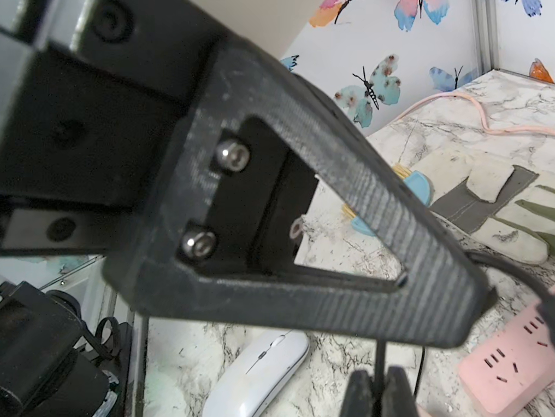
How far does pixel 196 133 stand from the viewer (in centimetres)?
8.4

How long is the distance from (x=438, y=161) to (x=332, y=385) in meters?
0.326

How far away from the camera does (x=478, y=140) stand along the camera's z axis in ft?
1.651

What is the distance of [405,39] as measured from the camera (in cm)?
65.6

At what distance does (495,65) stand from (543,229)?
490 mm

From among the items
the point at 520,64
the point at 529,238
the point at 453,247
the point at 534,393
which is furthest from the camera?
the point at 520,64

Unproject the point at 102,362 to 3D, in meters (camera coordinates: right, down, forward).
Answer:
(-0.187, 0.159, 0.488)

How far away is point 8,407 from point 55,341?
48mm

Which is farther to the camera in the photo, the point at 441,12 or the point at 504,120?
the point at 441,12

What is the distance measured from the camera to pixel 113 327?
51.9 cm

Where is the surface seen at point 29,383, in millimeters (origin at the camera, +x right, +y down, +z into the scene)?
(-183, 125, 351)

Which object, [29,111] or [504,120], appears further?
[504,120]

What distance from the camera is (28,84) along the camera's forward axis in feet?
0.237

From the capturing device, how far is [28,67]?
0.234 ft

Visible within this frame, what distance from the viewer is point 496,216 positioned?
0.380 m

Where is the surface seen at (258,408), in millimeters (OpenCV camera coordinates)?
(-12, 161, 345)

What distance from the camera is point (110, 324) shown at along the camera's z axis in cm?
53.9

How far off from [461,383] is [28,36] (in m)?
0.311

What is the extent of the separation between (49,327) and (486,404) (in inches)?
14.15

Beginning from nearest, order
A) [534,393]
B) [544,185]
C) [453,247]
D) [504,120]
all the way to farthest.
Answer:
[453,247], [534,393], [544,185], [504,120]

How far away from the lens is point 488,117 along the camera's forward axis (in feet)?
1.764

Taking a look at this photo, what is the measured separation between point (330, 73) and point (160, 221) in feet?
2.083

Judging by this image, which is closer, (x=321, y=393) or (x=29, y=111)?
(x=29, y=111)
